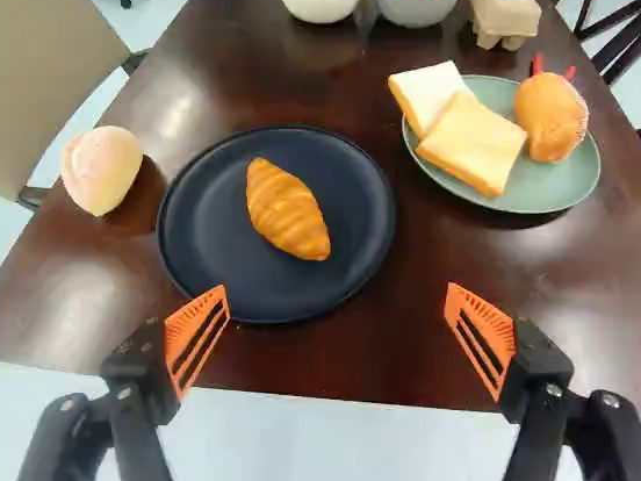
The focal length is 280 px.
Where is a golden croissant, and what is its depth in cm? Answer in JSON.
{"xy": [287, 210], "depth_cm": 26.8}
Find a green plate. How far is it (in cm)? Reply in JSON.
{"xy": [581, 184], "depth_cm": 33.5}
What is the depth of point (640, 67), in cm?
179.2
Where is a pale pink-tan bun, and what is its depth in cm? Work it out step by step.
Location: (100, 170)
Edges: (75, 202), (123, 128)
Size in pixels = sqrt((123 - 75)^2 + (202 - 128)^2) = 88 px
Physical size ≈ 9.9 cm
Distance = focal length * physical size / size in pixels = 280 * 9.9 / 88 = 31.5 cm
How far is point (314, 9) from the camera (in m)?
0.476
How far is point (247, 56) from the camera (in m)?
0.471
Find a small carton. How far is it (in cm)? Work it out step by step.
Location: (505, 11)
Edges: (473, 14), (541, 14)
Size in pixels = 541 - 473 = 68 px
Physical size ≈ 10.9 cm
Distance = focal length * physical size / size in pixels = 280 * 10.9 / 68 = 44.9 cm
